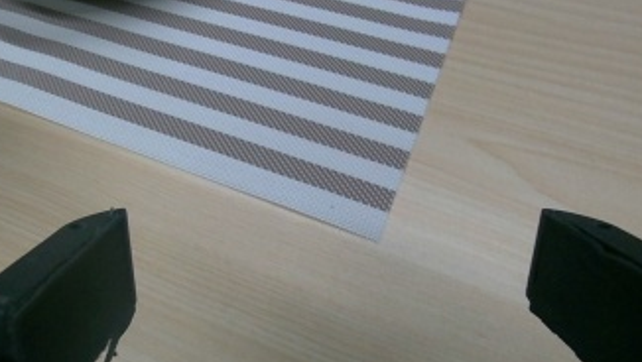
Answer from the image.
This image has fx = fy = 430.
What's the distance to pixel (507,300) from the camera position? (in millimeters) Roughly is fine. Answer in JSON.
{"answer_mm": 168}
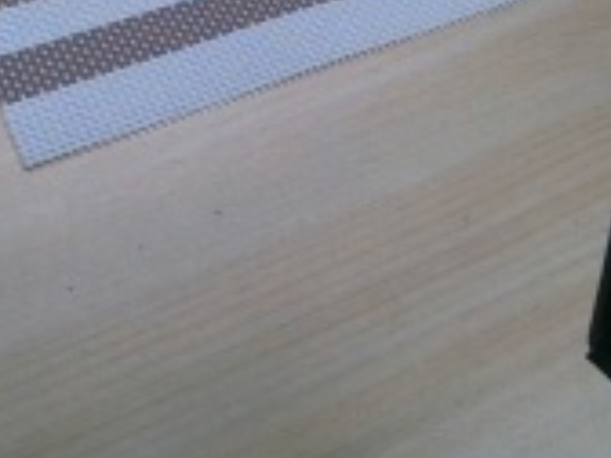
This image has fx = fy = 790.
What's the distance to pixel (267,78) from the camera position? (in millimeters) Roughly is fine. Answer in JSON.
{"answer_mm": 163}
